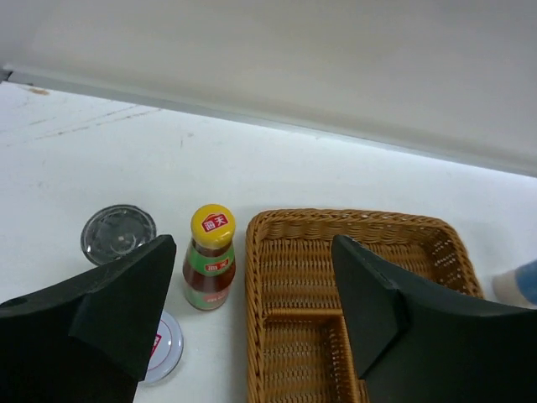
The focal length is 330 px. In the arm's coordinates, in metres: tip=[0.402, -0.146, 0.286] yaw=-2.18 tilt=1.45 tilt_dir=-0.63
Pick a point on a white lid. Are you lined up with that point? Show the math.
White lid: at (168, 344)
Where the gripper would land if it went straight down: (209, 345)
Offset right in the image ~ -0.040 m
Offset up in the image ~ -0.016 m
Image right, in the arm's axes = (cos(yaw), sin(yaw)) = (cos(-2.18), sin(-2.18)) = (-0.572, -0.820)
Image up, in the arm's axes = (-sin(yaw), cos(yaw)) = (0.820, -0.572)
Move = offset right * image right + offset up * image up = -0.040 * (-0.572, -0.820) + (-0.016) * (0.820, -0.572) = (0.010, 0.042) m
Target = tip + move = (0.402, -0.146) + (0.010, 0.042) = (0.412, -0.104) m
Length of the move = sqrt(0.010**2 + 0.042**2) = 0.043 m
Lined up (within 0.02 m)? 0.043 >= 0.02, so no
